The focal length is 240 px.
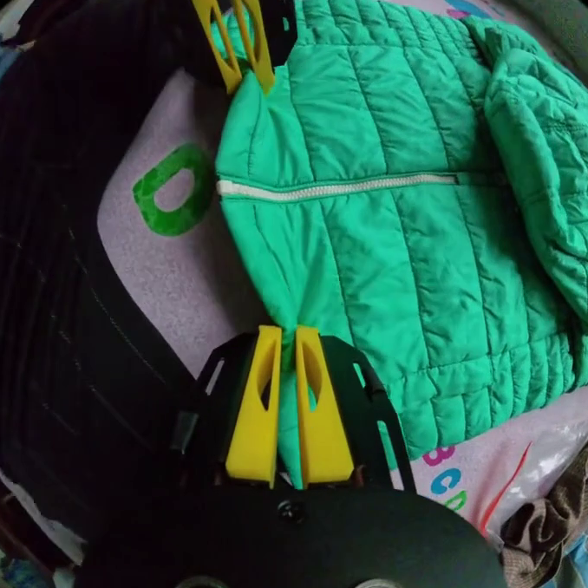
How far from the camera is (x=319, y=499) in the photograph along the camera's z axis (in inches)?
1.64

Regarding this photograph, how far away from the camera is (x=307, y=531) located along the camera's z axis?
35mm

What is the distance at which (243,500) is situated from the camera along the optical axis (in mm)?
40

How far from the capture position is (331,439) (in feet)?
0.205

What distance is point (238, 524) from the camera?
3.5 centimetres

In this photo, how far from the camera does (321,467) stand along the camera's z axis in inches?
2.15

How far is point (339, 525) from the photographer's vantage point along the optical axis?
0.116 ft

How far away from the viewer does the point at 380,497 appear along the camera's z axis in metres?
0.041

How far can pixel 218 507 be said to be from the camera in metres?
0.038
